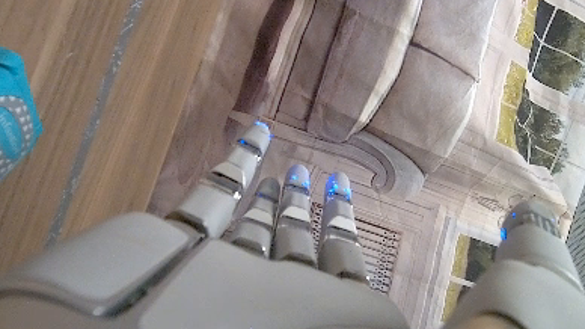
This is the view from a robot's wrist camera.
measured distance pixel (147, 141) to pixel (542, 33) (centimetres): 78.3
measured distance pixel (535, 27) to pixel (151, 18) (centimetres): 73.2
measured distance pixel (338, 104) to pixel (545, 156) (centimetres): 49.3
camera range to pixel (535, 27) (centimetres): 66.9
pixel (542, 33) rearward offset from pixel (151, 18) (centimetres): 31.8
